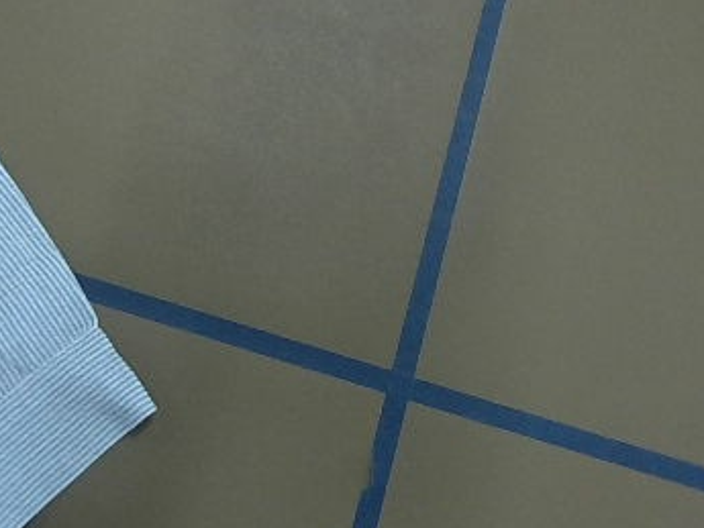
Q: At what distance from the camera does the spot at 141,441 appear? Answer in millimetres. Roughly is fine. Number only.
A: 390
Q: How far does the camera sit from the spot at 449,423? Answer in millimetres. Roughly is fine. Number only.
A: 416
Q: Please compute the straight-line distance between the spot at 478,471 and the spot at 449,423. Answer in millimetres. Roughly is fine. Number only.
A: 23
Q: what's the real distance the spot at 356,90 to the spot at 647,506
Answer in millimetres. Roughly is fine. Number only.
A: 221
Q: Find the distance between the spot at 578,206 and the camera. Answer in millimetres. Roughly is fine. Number only.
A: 449
Q: What is the distance between the camera and the spot at 356,90? Answer in millimetres. Roughly is fine. Number only.
A: 440
Q: Depth to the spot at 131,294, please. Answer in millimetres. Roughly is fine. Number only.
A: 402
Q: Let me know whether the spot at 478,471 is farther from the camera than 200 mm. True or false?
A: True.
